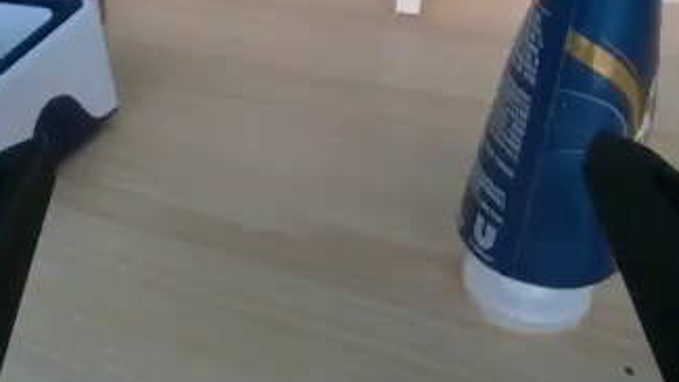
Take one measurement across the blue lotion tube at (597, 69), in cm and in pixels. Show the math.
Real size: about 3.8 cm
Edge pixels: (512, 48), (654, 83)
Apparent size = sqrt((654 - 512)^2 + (83 - 48)^2) = 146 px
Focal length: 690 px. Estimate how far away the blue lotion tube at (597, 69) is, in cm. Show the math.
Distance from the camera = focal length * real size / apparent size = 690 * 3.8 / 146 = 18.0 cm
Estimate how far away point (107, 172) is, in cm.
38.3
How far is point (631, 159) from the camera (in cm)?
10.9
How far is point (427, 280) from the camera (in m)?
0.300
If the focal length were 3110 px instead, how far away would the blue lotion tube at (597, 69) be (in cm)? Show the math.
Distance from the camera = focal length * real size / apparent size = 3110 * 3.8 / 146 = 80.9 cm
